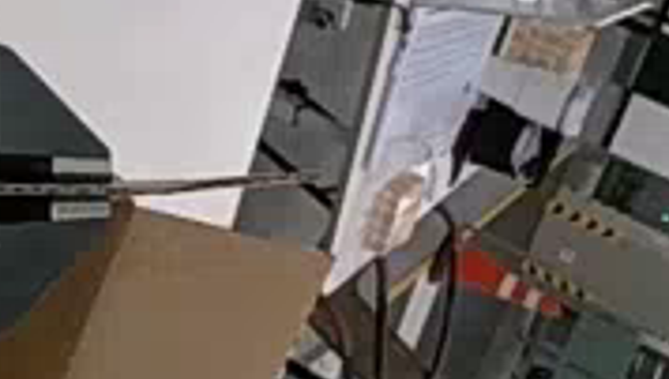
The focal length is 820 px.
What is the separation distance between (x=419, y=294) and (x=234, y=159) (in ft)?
14.424

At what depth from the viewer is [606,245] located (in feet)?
25.019

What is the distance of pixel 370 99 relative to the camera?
103.2cm

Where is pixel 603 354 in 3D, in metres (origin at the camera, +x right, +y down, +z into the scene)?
(3.405, 2.098, 9.959)

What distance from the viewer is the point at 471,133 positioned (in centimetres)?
147.3

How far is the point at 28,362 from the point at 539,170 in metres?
1.375

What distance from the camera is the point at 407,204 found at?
122.3 cm

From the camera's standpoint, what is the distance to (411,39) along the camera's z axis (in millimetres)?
1025

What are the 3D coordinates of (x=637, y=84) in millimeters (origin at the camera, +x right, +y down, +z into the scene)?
(3646, -1273, 9428)

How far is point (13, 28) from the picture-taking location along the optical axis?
1.184 feet

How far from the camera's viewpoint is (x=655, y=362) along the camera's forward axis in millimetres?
9680

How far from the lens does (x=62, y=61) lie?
393 millimetres

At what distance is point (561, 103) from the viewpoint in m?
1.354

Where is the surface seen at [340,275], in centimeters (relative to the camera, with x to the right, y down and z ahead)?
(1.2, 12.9, 122.4)
